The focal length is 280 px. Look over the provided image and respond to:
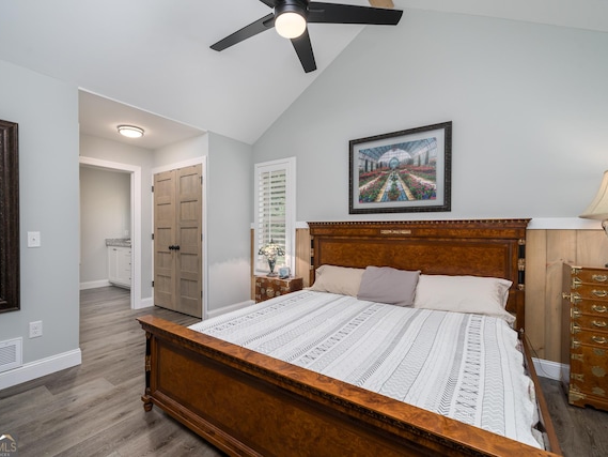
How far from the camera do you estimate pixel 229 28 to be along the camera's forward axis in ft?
8.75

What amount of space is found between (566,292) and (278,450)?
242cm

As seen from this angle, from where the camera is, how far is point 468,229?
272 cm

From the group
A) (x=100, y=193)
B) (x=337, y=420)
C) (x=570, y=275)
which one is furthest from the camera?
(x=100, y=193)

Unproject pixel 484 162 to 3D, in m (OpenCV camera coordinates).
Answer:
(1.67, -0.62, 2.72)

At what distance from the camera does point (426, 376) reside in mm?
1311

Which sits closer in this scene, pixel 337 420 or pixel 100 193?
pixel 337 420

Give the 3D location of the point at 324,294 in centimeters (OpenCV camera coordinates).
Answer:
(20, 67, 290)

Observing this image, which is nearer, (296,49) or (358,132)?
(296,49)

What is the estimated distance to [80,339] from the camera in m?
3.03

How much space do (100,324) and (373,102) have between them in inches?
170

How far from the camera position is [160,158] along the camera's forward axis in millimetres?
4423

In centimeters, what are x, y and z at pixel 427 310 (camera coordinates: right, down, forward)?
(101, 68, 240)

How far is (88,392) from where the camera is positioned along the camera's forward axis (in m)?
2.10

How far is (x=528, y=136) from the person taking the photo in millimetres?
2550

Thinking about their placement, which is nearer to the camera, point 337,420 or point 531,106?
point 337,420

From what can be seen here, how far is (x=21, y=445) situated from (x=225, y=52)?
3429 millimetres

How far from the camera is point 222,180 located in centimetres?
396

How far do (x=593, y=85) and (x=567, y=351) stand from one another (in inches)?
82.0

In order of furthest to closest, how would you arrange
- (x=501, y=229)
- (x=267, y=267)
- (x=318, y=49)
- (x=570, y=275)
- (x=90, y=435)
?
(x=267, y=267) > (x=318, y=49) > (x=501, y=229) > (x=570, y=275) > (x=90, y=435)

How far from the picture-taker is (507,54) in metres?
2.62

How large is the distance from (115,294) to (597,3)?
6958 mm

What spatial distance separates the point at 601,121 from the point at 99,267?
7707 mm
